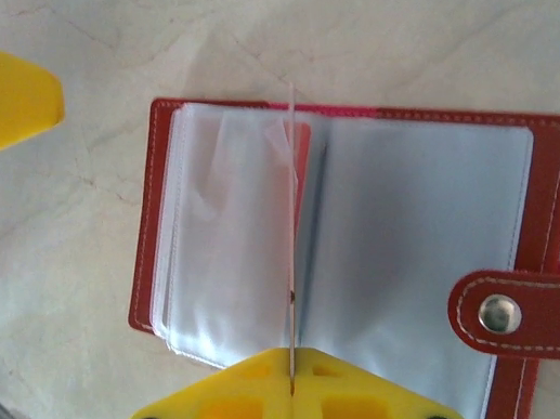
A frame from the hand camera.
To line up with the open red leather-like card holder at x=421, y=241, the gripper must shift right.
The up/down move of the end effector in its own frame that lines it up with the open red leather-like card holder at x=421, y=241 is 0.4 cm up.
